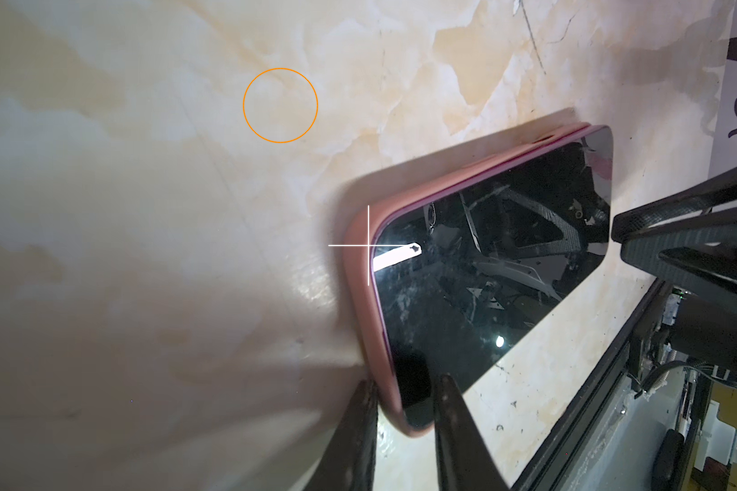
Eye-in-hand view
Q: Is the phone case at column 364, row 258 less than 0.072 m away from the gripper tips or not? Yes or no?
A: Yes
